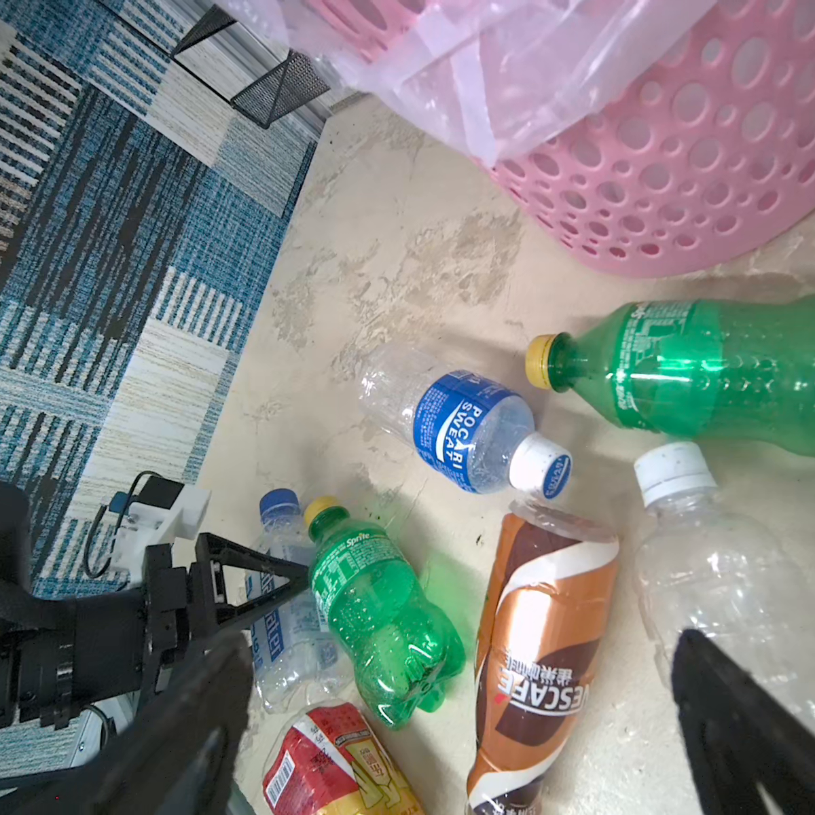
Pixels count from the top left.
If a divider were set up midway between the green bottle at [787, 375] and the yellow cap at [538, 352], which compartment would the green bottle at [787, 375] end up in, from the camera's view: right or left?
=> right
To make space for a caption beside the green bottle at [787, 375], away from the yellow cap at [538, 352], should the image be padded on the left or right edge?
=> right
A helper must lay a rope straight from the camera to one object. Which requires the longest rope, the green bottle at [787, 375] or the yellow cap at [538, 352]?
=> the yellow cap
